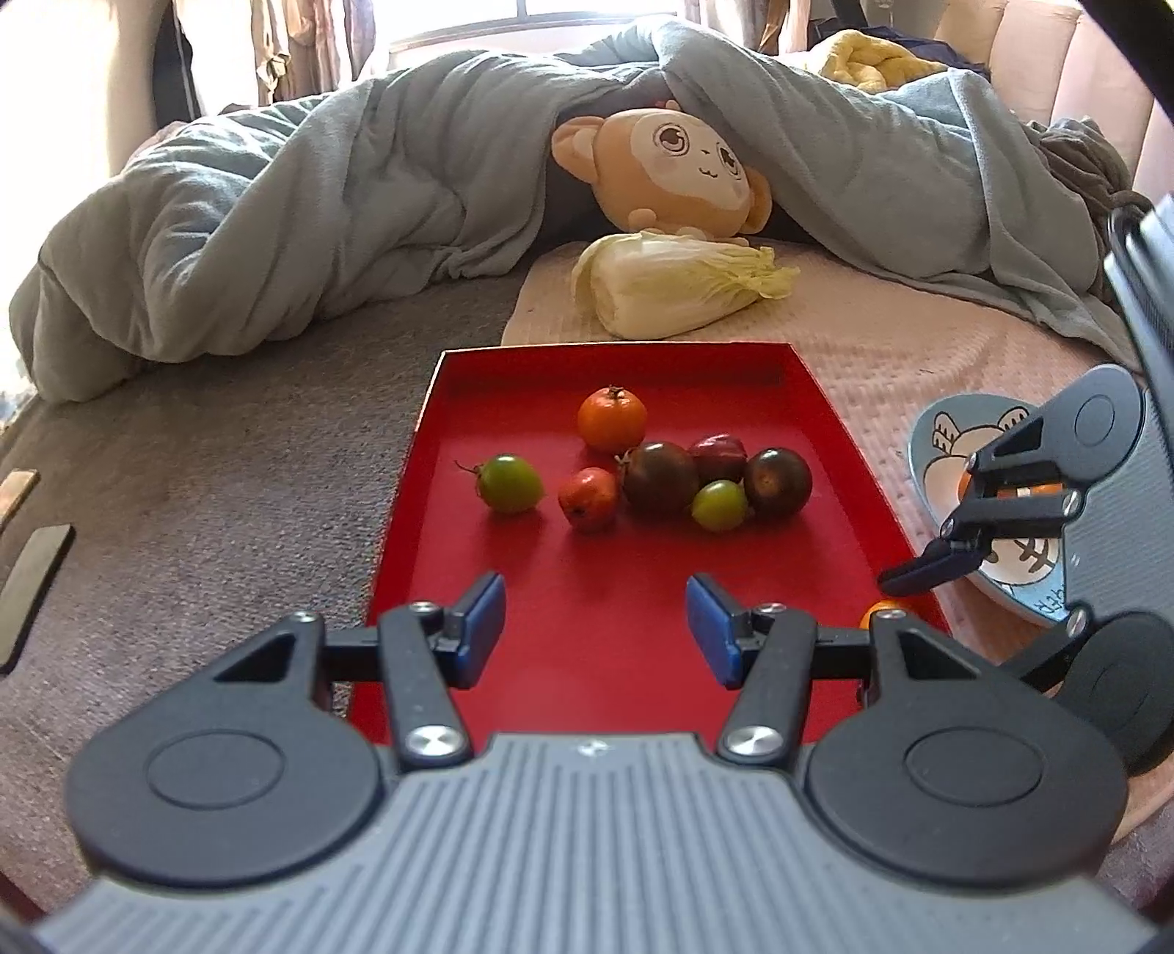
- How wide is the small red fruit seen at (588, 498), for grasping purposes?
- 0.029 metres.
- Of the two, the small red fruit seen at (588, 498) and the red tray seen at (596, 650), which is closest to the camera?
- The red tray.
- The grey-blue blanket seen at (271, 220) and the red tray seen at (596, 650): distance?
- 0.428 metres.
